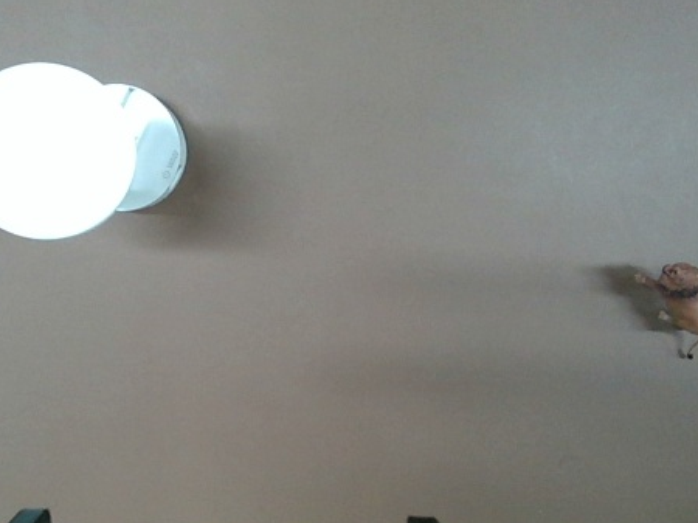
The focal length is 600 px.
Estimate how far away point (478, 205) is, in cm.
60.8
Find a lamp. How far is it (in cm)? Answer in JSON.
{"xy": [56, 149], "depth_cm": 38.8}
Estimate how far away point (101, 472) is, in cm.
67.9
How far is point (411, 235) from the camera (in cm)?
61.6
